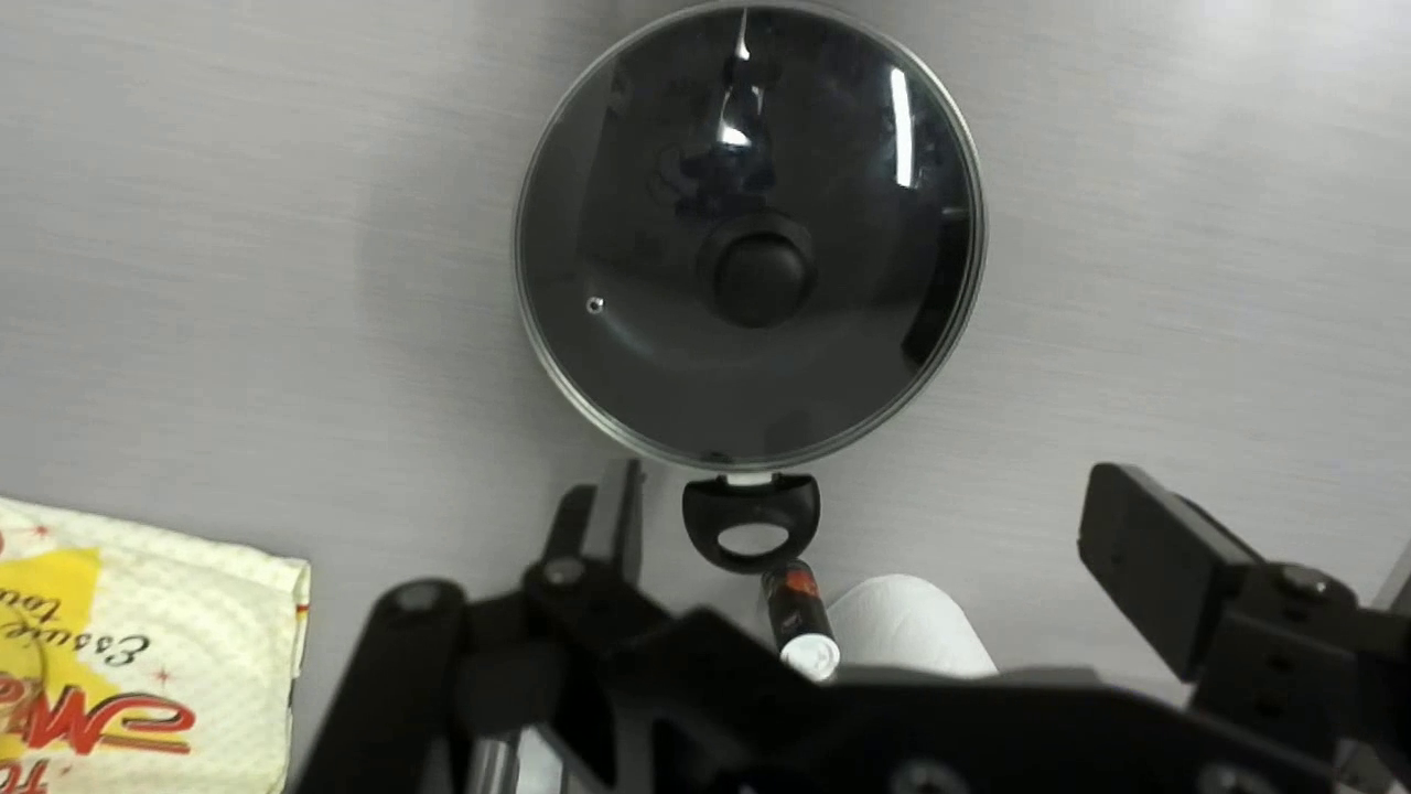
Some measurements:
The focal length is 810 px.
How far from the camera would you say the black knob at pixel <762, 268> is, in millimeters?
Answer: Around 398 mm
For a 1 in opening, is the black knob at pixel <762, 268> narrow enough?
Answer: No
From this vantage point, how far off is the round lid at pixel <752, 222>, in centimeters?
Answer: Around 41.7 cm
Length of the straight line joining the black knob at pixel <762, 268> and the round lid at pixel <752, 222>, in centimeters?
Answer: Around 3.3 cm
